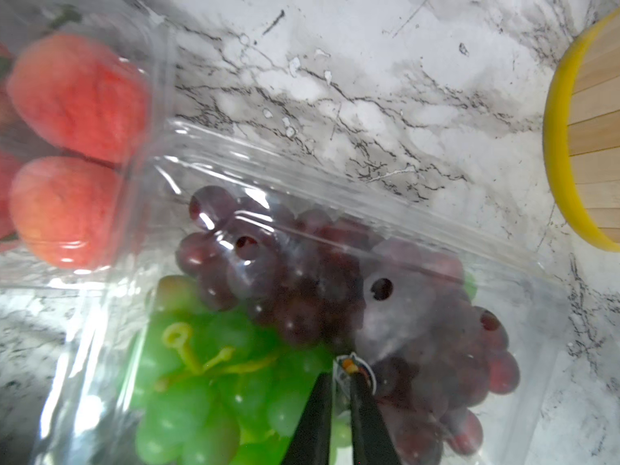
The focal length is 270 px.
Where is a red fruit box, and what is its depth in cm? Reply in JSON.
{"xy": [279, 276], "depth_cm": 9.5}
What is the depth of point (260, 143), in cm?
14.9
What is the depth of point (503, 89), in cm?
18.4
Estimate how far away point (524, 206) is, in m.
0.194
